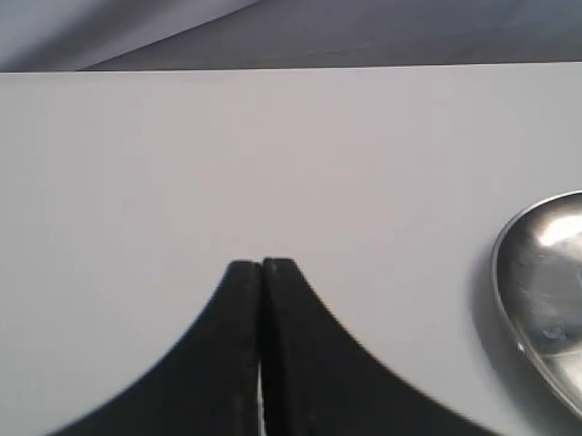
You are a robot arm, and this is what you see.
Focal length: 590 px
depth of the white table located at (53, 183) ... 46.5 centimeters.
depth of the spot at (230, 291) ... 10.1 centimeters.
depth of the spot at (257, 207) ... 44.7 centimeters.
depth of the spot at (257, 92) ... 59.5 centimeters.
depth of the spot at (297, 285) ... 10.4 centimeters.
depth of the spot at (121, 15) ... 89.5 centimeters.
